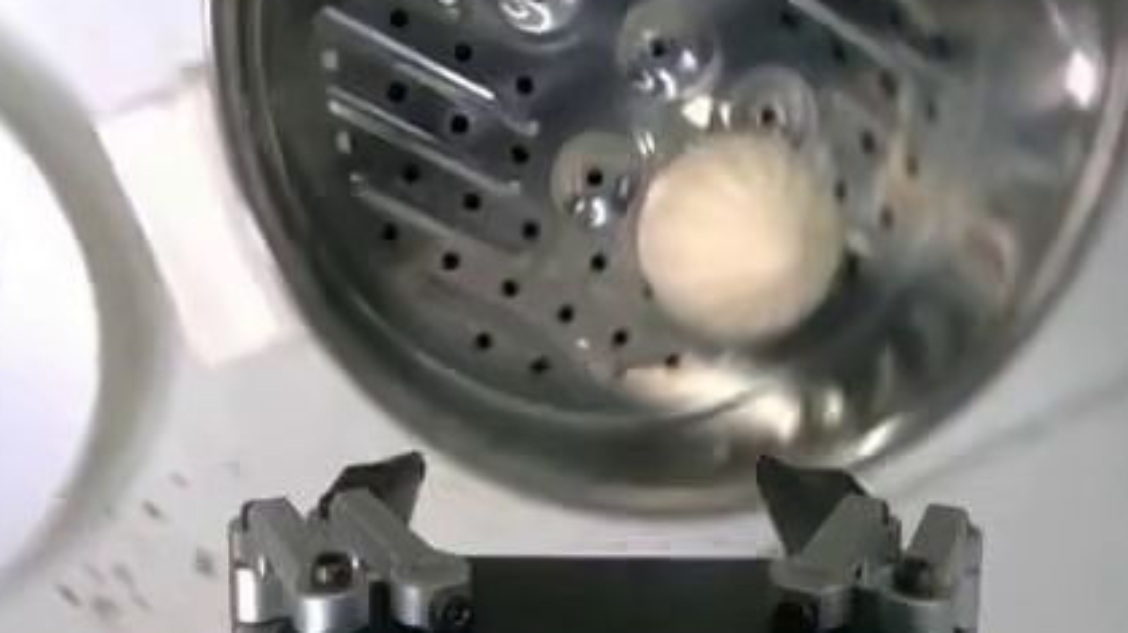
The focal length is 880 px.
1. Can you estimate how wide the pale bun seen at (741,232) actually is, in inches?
2.7
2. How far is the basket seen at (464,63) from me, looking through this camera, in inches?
12.3
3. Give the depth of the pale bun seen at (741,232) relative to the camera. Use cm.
30.5
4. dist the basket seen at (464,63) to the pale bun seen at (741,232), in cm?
11.4
